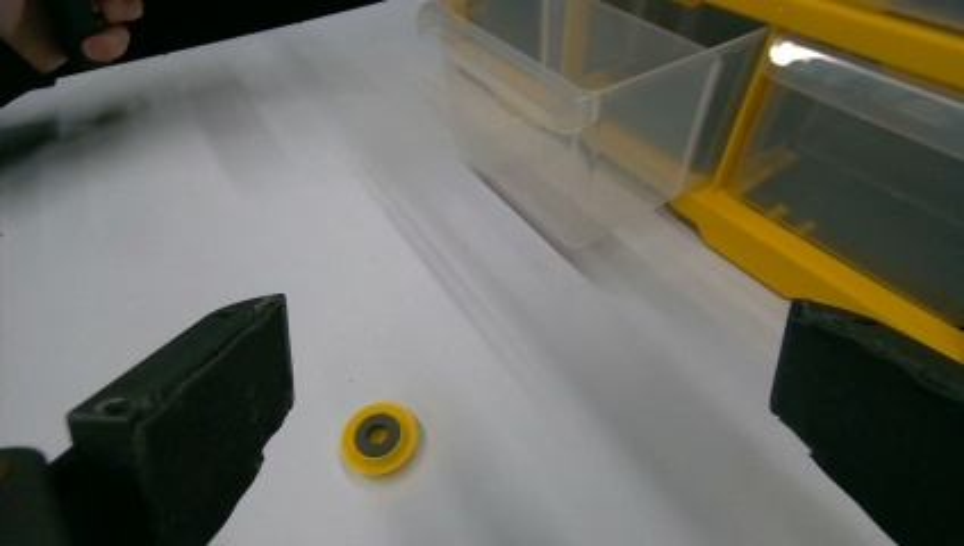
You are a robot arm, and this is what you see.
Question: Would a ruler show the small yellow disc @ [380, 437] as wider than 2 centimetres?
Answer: yes

